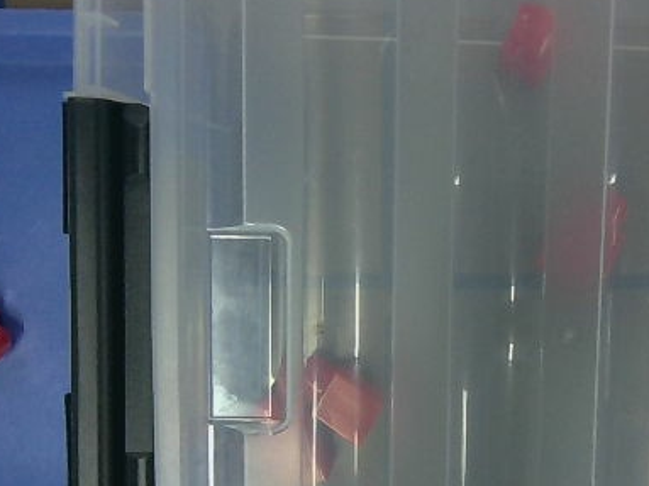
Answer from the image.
[INFO] camera proximity the spot at [94, 427] vs the spot at [24, 90]: the spot at [94, 427]
[INFO] the spot at [5, 122] depth estimate: 50.0 centimetres
[INFO] closer to viewer the spot at [127, 275] vs the spot at [11, 251]: the spot at [127, 275]
[INFO] the spot at [11, 481] range from camera: 50.9 centimetres
[INFO] camera-to-spot at [126, 293] distance: 32.9 centimetres
[INFO] distance between the spot at [126, 293] and the spot at [94, 427]: 5.5 centimetres
